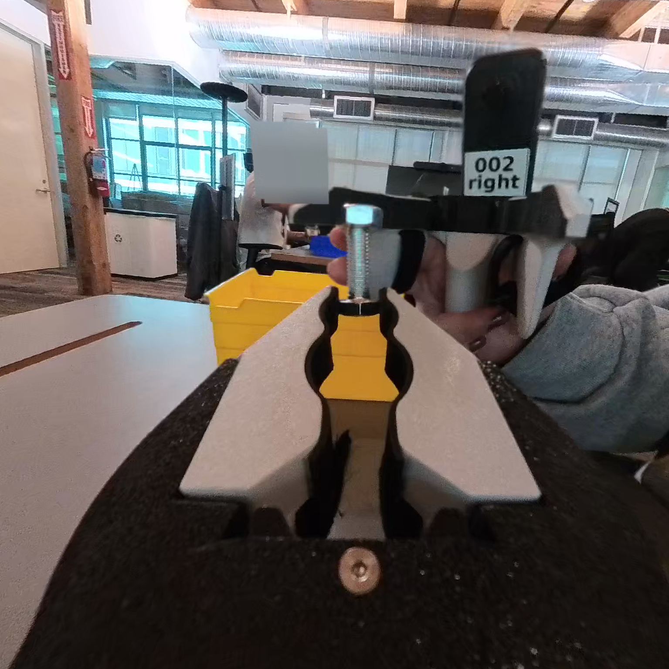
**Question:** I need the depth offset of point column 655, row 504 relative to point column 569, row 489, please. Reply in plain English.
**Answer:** The extra depth of point column 655, row 504 over point column 569, row 489 is 0.18 m.

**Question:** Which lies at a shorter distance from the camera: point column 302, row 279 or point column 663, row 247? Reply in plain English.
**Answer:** Out of point column 302, row 279 and point column 663, row 247, closest to the camera is point column 302, row 279.

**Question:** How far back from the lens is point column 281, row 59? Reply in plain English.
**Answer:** From the lens, point column 281, row 59 is about 4.61 m away.

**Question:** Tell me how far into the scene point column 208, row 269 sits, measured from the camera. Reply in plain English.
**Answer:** From the lens, point column 208, row 269 is about 2.01 m away.

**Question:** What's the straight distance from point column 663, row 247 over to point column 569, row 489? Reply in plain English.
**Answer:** The 3D distance between point column 663, row 247 and point column 569, row 489 comes to 1.88 m.

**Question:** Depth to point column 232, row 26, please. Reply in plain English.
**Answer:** As far as I can tell, point column 232, row 26 is 3.91 m from the camera.

